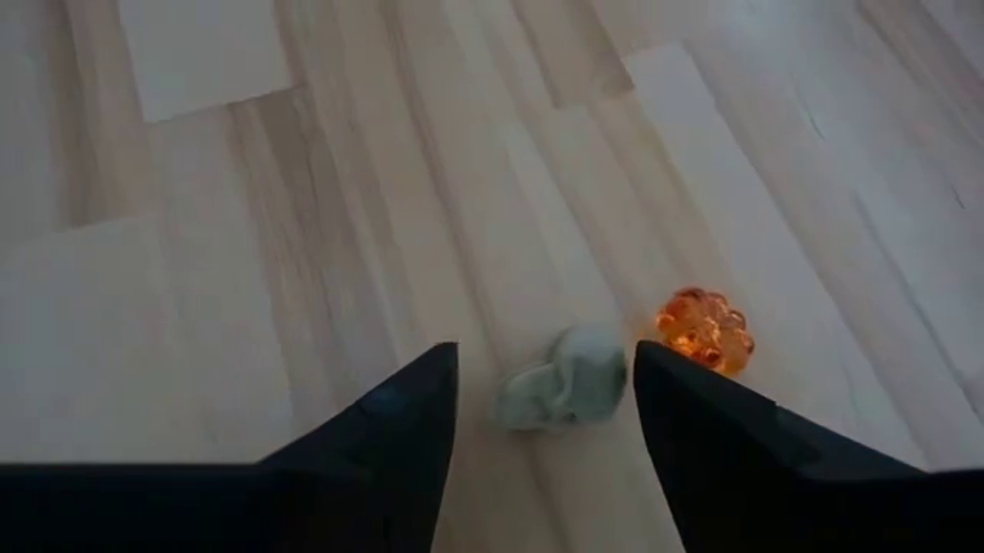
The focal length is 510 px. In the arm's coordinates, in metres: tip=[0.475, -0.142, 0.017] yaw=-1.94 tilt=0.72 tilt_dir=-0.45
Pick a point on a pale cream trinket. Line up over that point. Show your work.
Pale cream trinket: at (561, 381)
Where the gripper would land: (533, 373)
Error right in the image ~ 0.006 m
Error up in the image ~ -0.002 m
Image right, in the arm's axes = (cos(yaw), sin(yaw)) = (cos(-1.94), sin(-1.94)) = (-0.361, -0.933)
Image up, in the arm's axes = (-sin(yaw), cos(yaw)) = (0.933, -0.361)
Move = error right * image right + error up * image up = 0.006 * (-0.361, -0.933) + (-0.002) * (0.933, -0.361) = (-0.004, -0.005) m
Target = tip + move = (0.475, -0.142) + (-0.004, -0.005) = (0.471, -0.147) m
Distance to move = sqrt((-0.004)**2 + (-0.005)**2) = 0.006 m
Lined up already (within 0.02 m)? 0.006 < 0.02, so yes
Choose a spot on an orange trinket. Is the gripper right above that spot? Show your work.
Orange trinket: at (708, 329)
Where the gripper would land: (533, 373)
Error right in the image ~ 0.041 m
Error up in the image ~ 0.010 m
Image right, in the arm's axes = (cos(yaw), sin(yaw)) = (cos(-1.94), sin(-1.94)) = (-0.361, -0.933)
Image up, in the arm's axes = (-sin(yaw), cos(yaw)) = (0.933, -0.361)
Move = error right * image right + error up * image up = 0.041 * (-0.361, -0.933) + 0.010 * (0.933, -0.361) = (-0.005, -0.042) m
Target = tip + move = (0.475, -0.142) + (-0.005, -0.042) = (0.470, -0.184) m
Distance to move = sqrt((-0.005)**2 + (-0.042)**2) = 0.042 m
Lined up (within 0.02 m)? 0.042 >= 0.02, so no
